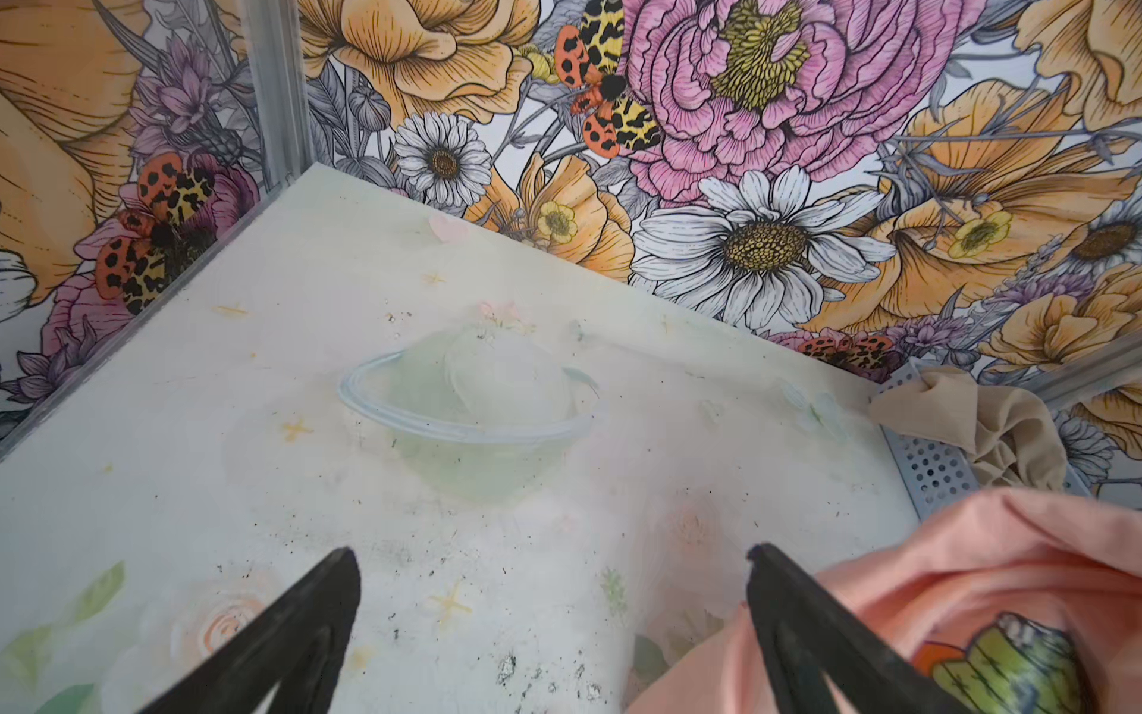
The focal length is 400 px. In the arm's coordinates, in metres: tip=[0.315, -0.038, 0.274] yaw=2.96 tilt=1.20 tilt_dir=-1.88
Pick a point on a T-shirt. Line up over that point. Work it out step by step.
T-shirt: at (958, 588)
Where the gripper would land: (429, 672)
Gap right in the image ≈ 0.228 m
Gap up in the image ≈ 0.021 m
Image right, in the arm's axes = (cos(yaw), sin(yaw)) = (cos(2.96), sin(2.96)) = (-0.984, 0.181)
Image up, in the arm's axes = (-sin(yaw), cos(yaw)) = (-0.181, -0.984)
Move = gap right × image right + gap up × image up = 0.228 × (-0.984, 0.181) + 0.021 × (-0.181, -0.984) = (-0.228, 0.021) m
Target = tip + move = (0.315, -0.038) + (-0.228, 0.021) = (0.087, -0.017) m
Length of the move = √((-0.228)² + 0.021²) = 0.229 m
Lined up to begin with (within 0.02 m)? 0.229 ≥ 0.02, so no
